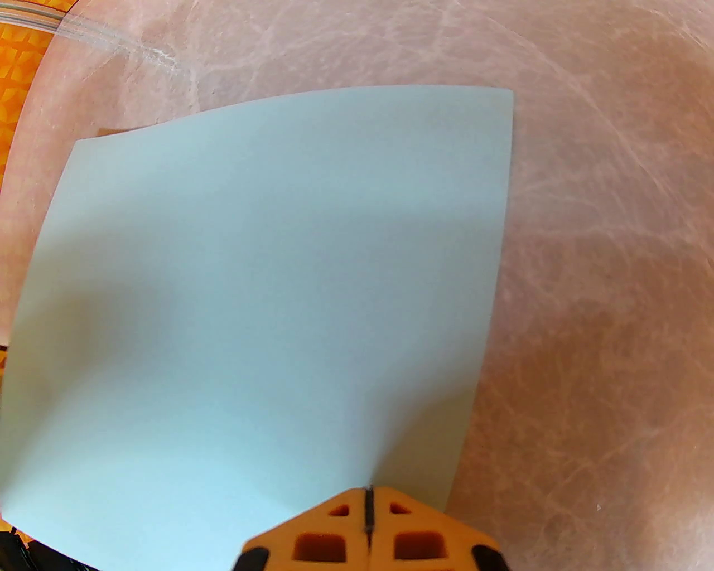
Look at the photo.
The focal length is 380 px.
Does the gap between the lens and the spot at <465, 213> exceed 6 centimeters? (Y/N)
Y
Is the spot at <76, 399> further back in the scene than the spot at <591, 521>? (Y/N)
Y
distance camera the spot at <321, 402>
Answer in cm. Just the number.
9.5
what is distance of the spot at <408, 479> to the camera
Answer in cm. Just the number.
8.7
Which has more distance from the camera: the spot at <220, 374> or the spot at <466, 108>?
spot at <220, 374>
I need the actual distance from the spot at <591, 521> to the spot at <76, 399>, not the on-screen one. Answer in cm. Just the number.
21.4
